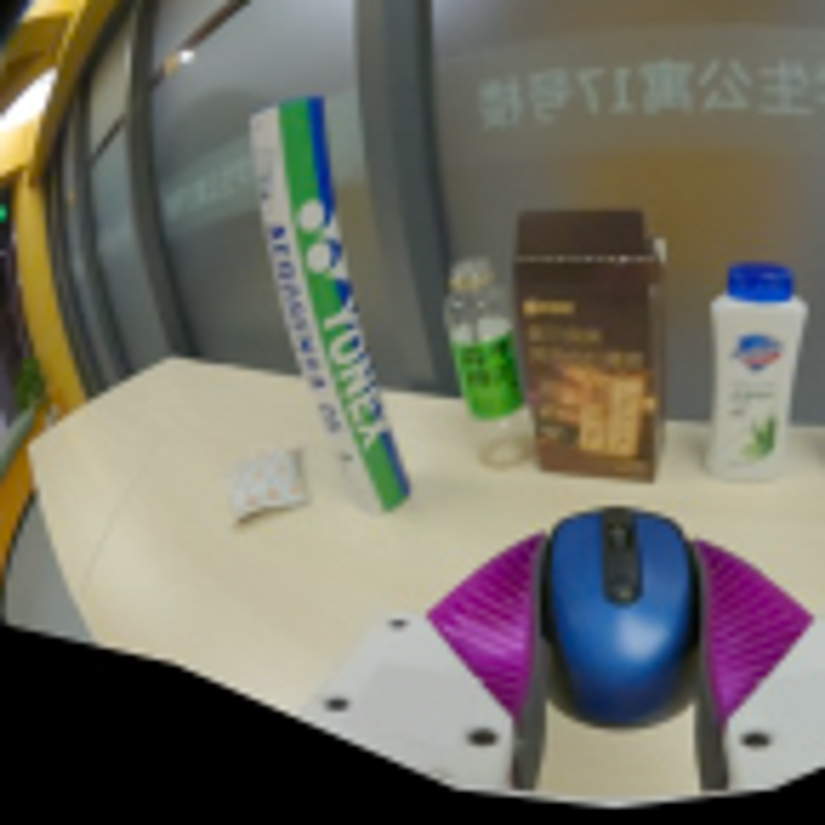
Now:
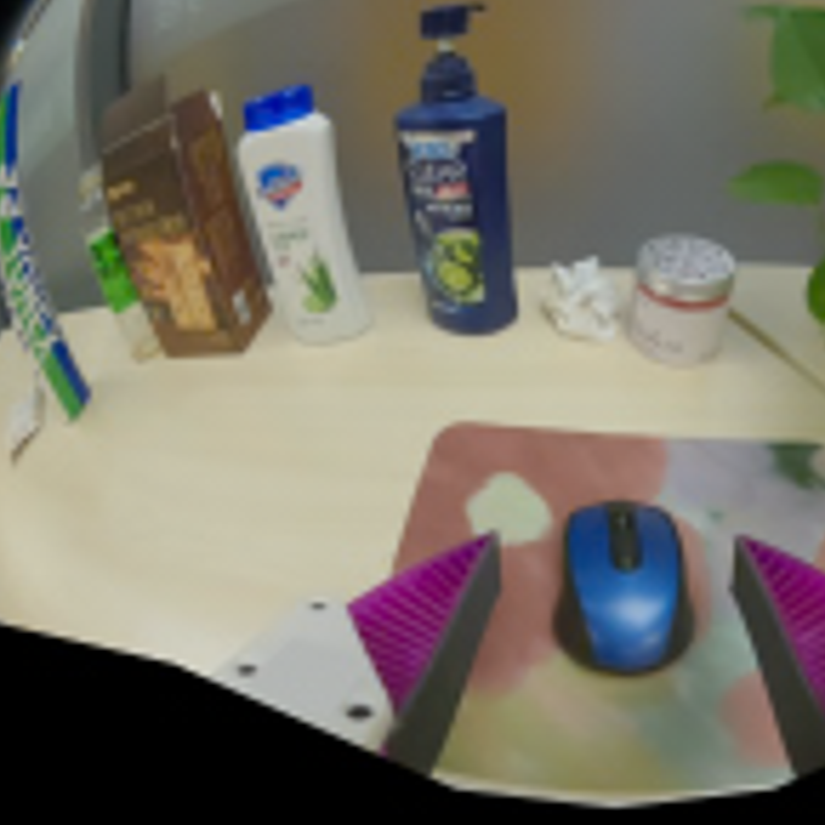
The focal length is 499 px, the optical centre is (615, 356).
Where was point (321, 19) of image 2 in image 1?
[705, 178]
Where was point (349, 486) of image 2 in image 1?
[821, 598]
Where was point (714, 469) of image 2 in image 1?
out of view
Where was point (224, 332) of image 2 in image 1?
[642, 462]
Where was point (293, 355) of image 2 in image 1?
[716, 490]
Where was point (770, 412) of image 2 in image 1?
out of view
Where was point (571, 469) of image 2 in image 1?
out of view
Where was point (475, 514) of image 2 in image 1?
out of view
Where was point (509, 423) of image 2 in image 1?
out of view
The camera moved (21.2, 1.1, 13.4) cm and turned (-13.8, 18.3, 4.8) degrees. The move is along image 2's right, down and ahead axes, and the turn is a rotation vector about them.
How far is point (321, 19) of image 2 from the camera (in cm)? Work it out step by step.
Same point in image 1: (705, 178)
Lens distortion: too large to triangulate
Estimated depth ~ 34.4 cm
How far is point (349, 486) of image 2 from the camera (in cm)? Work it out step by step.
Same point in image 1: (821, 598)
Lens distortion: too large to triangulate
Estimated depth ~ 26.1 cm
